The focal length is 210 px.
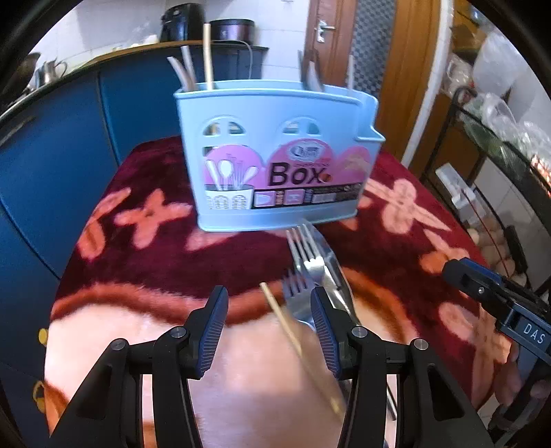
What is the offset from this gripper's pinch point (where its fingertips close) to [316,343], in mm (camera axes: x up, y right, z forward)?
(-44, 33, 8)

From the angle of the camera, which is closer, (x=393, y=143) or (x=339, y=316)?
(x=339, y=316)

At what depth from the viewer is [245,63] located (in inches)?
37.38

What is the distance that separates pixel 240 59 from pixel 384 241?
124.6 cm

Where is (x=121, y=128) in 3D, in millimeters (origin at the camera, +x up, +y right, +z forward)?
(329, -460, 468)

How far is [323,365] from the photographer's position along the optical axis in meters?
0.128

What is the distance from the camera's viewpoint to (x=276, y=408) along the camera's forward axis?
0.346 feet

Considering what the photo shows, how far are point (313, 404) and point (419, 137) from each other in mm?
1618

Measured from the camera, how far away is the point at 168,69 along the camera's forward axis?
519mm

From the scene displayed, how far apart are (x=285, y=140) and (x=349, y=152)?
0.064 metres

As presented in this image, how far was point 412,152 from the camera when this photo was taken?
120.0 centimetres

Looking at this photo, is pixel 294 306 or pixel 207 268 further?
pixel 207 268

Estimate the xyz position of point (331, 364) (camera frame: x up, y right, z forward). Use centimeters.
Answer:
(-5.1, 2.4, 7.2)

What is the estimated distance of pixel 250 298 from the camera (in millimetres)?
162

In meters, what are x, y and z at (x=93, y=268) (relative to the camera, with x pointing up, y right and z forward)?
(-0.034, -0.184, 0.162)

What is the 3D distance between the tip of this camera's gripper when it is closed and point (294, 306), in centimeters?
3.4

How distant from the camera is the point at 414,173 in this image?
117.1cm

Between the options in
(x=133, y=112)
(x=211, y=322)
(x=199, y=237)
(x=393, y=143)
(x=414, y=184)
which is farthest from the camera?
(x=393, y=143)

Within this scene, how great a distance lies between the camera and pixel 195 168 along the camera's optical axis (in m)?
0.166

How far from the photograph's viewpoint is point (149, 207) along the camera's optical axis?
23.6 centimetres

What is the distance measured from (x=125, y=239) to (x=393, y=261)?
0.292 metres

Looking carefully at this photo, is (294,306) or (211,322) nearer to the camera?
(211,322)

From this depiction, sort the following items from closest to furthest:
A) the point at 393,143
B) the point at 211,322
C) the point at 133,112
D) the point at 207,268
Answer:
1. the point at 211,322
2. the point at 207,268
3. the point at 133,112
4. the point at 393,143

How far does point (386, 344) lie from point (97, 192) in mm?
721

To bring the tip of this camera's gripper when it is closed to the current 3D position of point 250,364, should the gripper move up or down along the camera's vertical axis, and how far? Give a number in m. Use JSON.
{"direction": "down", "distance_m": 0.053}

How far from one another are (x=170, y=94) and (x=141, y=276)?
76.1 centimetres

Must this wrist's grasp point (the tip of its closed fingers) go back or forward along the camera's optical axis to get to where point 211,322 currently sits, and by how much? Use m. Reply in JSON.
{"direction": "back", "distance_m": 0.045}
